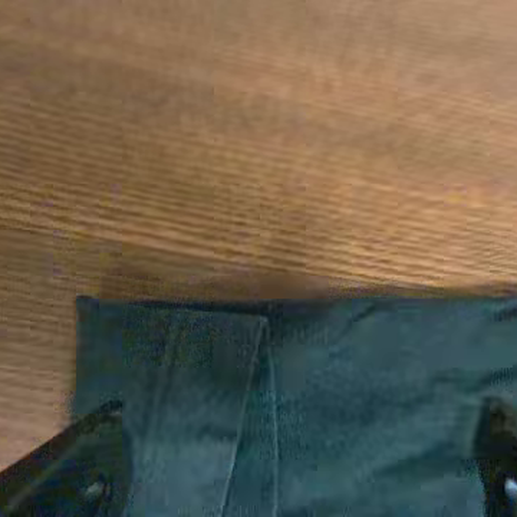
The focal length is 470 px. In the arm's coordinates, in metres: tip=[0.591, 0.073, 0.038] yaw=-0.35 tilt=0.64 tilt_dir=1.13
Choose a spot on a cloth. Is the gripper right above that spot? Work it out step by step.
Cloth: at (303, 401)
Where the gripper would land: (294, 401)
Error right in the picture ≈ 0.002 m
Error up in the picture ≈ 0.000 m
Picture right, in the arm's axes = (cos(yaw), sin(yaw)) = (cos(-0.35), sin(-0.35)) = (0.939, -0.343)
Picture up, in the arm's axes = (-sin(yaw), cos(yaw)) = (0.343, 0.939)
Move = error right × picture right + error up × picture up = 0.002 × (0.939, -0.343) + 0.000 × (0.343, 0.939) = (0.002, -0.001) m
Target = tip + move = (0.591, 0.073) + (0.002, -0.001) = (0.593, 0.072) m
Length of the move = √(0.002² + (-0.001)²) = 0.002 m
Lined up (within 0.02 m)? 0.002 < 0.02, so yes
